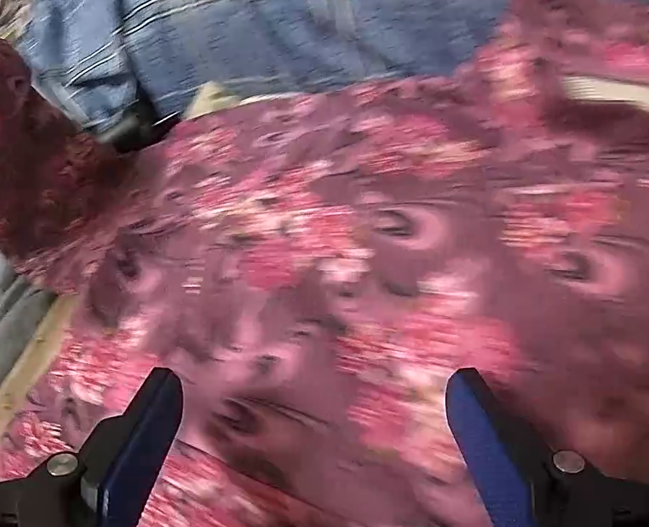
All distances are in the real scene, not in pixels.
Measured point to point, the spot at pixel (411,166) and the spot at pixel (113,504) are 7 inches apart.
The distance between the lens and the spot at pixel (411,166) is 8 inches.
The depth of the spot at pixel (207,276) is 7 inches.
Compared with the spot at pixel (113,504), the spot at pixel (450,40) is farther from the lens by 6 inches.
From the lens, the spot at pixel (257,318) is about 6 inches away.
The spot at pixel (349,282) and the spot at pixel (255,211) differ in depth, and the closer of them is the spot at pixel (349,282).
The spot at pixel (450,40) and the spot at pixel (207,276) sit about 7 inches from each other.
